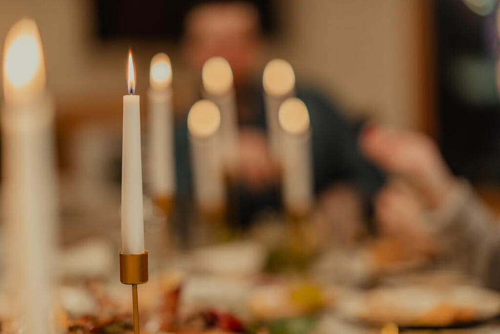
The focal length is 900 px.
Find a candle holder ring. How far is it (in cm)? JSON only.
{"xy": [133, 268], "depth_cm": 87.0}
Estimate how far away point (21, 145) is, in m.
0.77
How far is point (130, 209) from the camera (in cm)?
86.0
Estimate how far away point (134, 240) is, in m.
0.86
